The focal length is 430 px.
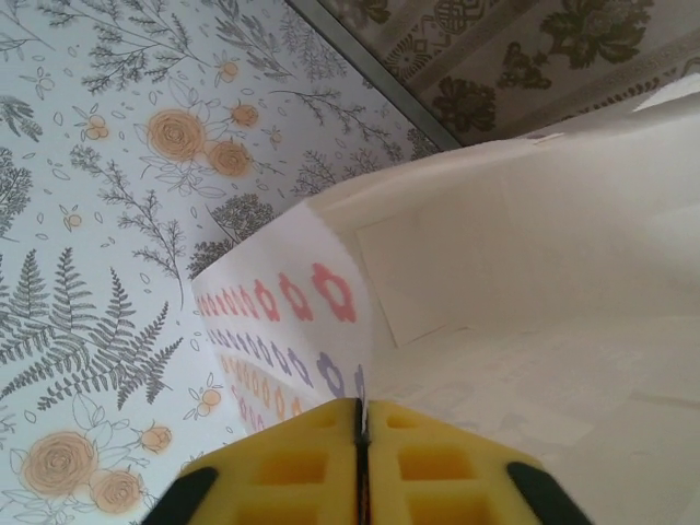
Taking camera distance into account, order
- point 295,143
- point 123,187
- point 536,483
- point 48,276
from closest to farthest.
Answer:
point 536,483 → point 48,276 → point 123,187 → point 295,143

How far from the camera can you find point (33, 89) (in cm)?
28.4

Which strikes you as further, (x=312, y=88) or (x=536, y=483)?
(x=312, y=88)

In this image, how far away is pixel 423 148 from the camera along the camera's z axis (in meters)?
0.41

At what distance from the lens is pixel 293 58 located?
1.193 ft

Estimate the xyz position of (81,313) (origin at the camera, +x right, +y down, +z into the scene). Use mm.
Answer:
(-185, 34, 286)

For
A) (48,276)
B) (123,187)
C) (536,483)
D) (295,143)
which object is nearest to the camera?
(536,483)

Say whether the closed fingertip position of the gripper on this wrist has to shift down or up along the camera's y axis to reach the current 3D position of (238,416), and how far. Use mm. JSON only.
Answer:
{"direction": "down", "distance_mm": 82}

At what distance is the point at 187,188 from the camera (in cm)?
32.1

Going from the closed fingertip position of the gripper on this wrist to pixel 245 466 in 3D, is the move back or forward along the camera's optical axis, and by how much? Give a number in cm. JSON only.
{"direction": "back", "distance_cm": 2.9}

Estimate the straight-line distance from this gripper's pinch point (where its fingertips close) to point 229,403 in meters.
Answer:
0.26

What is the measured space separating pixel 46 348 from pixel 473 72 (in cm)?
39.2

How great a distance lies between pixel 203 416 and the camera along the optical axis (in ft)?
1.03

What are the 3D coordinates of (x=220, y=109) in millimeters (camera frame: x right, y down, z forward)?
(-105, -121, 335)

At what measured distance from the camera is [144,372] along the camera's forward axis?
0.30 metres

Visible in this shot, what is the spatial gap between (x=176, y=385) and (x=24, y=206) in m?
0.16

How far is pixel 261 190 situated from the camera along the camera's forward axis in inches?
13.55

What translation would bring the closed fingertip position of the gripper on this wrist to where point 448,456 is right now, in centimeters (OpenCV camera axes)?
(1.4, -0.2, -2.3)

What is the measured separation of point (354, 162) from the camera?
1.248 ft

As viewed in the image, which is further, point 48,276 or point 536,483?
point 48,276

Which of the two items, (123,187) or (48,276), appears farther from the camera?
(123,187)

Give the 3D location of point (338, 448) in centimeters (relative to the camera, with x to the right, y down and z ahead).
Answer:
(-0.2, 3.0, 7.0)

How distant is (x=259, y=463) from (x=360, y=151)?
0.34 metres

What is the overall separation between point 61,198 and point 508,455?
1.055ft

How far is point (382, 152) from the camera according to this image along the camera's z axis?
393 mm

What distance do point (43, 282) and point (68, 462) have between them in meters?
0.12
